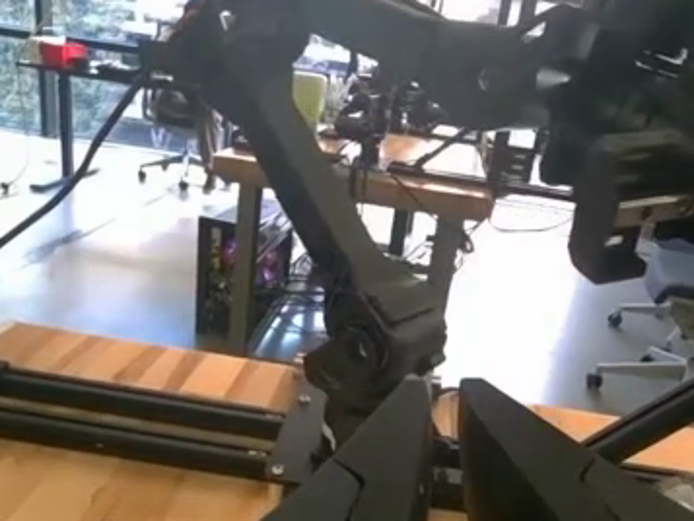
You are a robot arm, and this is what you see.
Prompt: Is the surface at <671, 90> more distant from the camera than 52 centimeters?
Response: no

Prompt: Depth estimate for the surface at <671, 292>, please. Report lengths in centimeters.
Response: 209.7

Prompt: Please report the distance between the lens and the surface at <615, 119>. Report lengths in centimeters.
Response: 30.7

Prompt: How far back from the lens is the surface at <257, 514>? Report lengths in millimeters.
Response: 459

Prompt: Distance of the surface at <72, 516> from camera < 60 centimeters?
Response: yes

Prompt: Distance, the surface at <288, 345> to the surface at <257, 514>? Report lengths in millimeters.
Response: 1823

